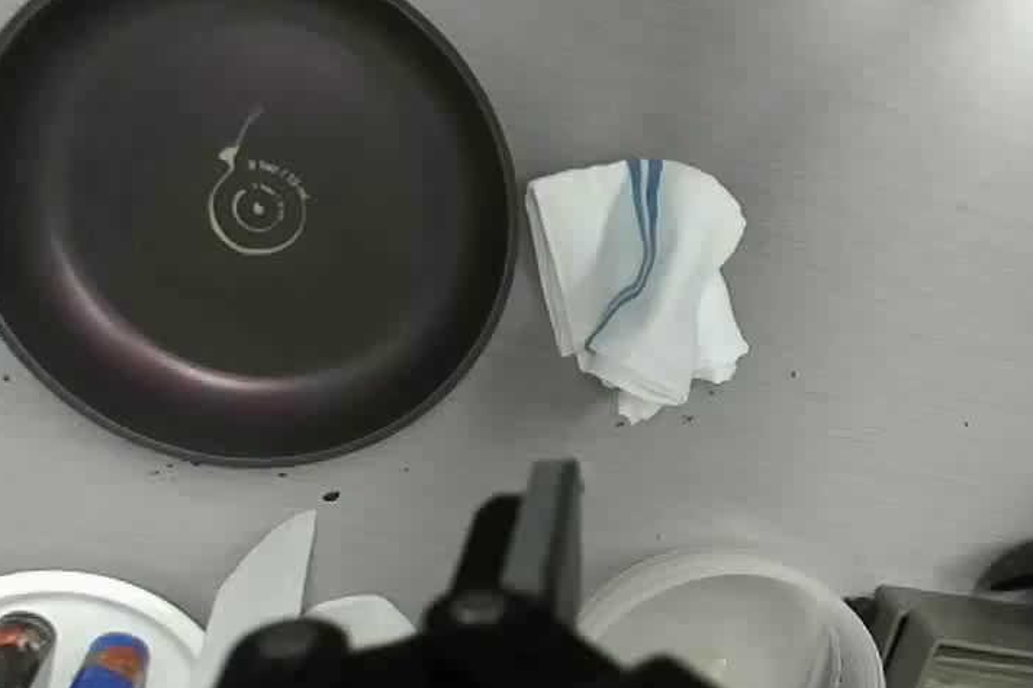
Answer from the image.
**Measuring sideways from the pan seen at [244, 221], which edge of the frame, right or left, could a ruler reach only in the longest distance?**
right

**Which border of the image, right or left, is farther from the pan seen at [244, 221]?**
right

